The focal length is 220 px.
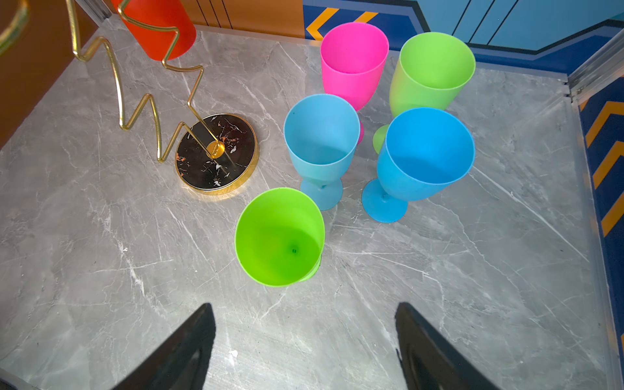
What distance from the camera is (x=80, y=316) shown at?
1.136ft

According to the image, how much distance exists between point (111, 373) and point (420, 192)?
18.74 inches

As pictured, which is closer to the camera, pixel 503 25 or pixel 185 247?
pixel 185 247

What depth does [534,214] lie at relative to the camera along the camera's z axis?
0.34 m

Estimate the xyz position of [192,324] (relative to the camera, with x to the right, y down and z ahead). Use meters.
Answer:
(-0.041, 0.046, 0.080)

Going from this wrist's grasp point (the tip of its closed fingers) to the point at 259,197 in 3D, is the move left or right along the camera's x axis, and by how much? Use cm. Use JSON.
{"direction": "left", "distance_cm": 4.3}

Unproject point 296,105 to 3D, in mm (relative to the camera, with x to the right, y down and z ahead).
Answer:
(-9, -87, 244)

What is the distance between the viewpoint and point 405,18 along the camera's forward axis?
451 millimetres

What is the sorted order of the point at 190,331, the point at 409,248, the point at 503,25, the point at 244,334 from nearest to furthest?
1. the point at 190,331
2. the point at 244,334
3. the point at 409,248
4. the point at 503,25

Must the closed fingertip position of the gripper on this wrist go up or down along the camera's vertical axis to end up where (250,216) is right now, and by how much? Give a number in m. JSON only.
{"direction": "up", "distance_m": 0.025}

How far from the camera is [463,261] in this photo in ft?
1.08

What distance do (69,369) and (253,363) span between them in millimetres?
276

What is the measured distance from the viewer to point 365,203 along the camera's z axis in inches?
14.55

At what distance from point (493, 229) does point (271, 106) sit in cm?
44.3

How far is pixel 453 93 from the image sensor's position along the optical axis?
24.4cm

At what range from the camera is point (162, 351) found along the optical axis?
6.8cm

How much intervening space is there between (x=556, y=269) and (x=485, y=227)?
0.10 meters

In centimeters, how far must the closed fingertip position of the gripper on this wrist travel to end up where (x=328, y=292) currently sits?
25.6

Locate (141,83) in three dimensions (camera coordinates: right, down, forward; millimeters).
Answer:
(-383, -233, 515)

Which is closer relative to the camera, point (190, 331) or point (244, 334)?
point (190, 331)

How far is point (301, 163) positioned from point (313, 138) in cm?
7.4

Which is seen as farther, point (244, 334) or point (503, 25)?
point (503, 25)

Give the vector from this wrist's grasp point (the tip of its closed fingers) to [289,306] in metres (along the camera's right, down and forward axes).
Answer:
(-0.021, 0.114, 0.232)

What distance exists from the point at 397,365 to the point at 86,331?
0.46 meters

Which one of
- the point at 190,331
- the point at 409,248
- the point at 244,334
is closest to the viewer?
the point at 190,331

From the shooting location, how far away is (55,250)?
38.7 cm

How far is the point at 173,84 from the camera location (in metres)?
0.50
